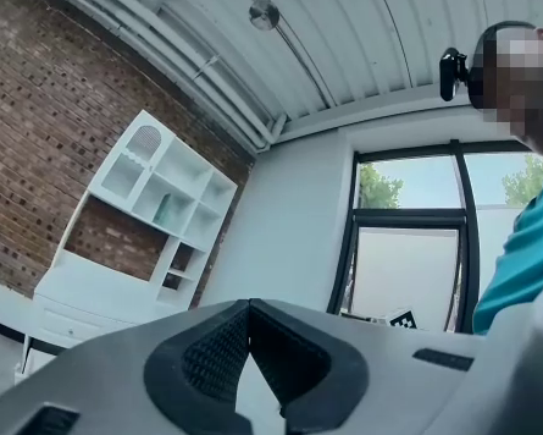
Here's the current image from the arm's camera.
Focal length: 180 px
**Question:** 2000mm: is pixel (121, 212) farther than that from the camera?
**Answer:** No

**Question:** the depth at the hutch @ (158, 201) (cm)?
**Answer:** 127.9cm

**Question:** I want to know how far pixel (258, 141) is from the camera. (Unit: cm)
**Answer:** 186.6cm

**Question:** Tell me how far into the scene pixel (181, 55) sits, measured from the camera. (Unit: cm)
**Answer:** 112.2cm

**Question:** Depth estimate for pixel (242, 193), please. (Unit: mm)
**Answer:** 2105mm

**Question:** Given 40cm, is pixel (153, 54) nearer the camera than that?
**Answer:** No

